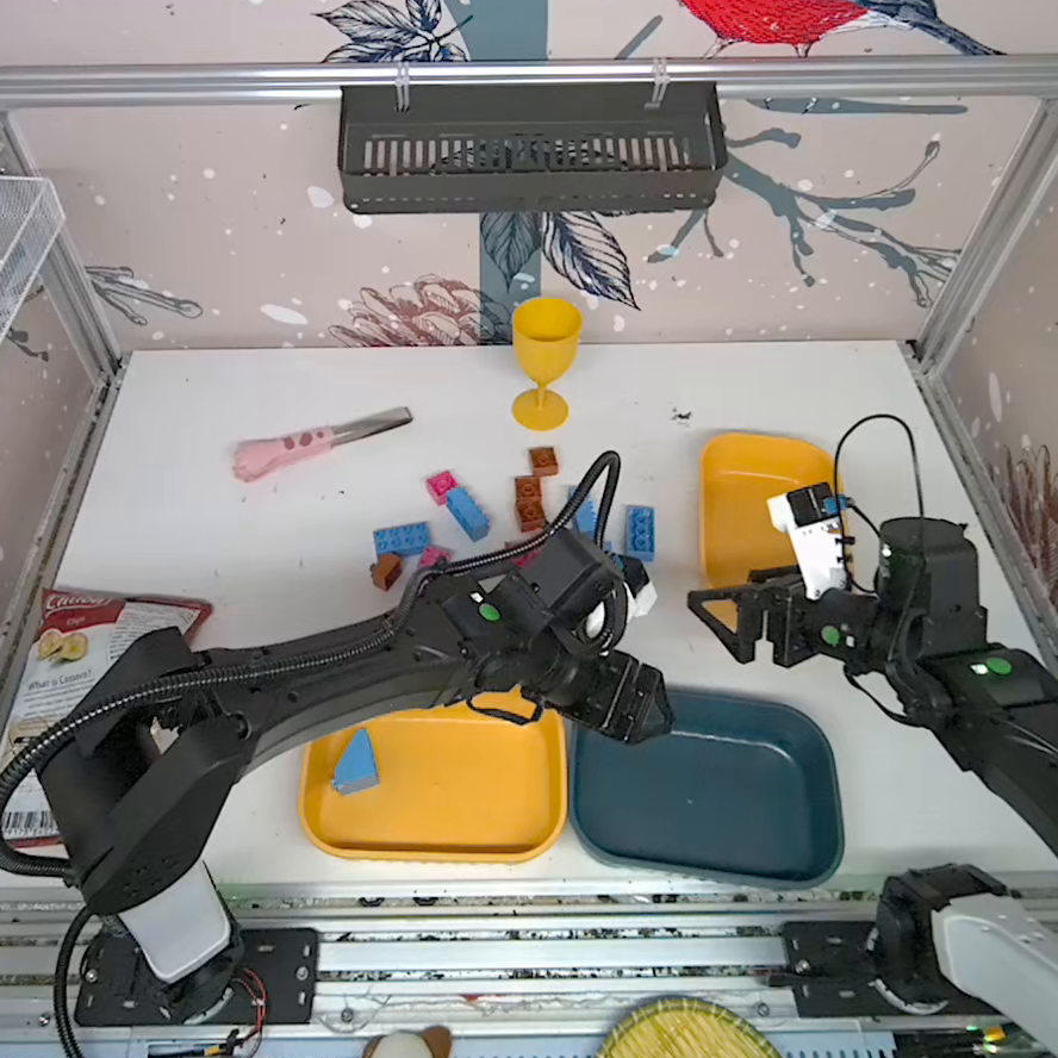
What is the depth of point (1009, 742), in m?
0.54
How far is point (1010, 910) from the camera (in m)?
0.62
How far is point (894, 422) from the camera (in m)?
0.64
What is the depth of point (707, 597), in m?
0.76
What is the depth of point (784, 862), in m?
0.81
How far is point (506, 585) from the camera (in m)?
0.67
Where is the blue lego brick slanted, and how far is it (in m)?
(356, 770), 0.844 m
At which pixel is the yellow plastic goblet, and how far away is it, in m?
(542, 409), 1.181 m
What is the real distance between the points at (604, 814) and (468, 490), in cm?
41.2
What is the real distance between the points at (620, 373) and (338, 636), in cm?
76.7
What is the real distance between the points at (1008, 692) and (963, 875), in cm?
20.3
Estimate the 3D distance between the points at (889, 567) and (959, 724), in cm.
12.0
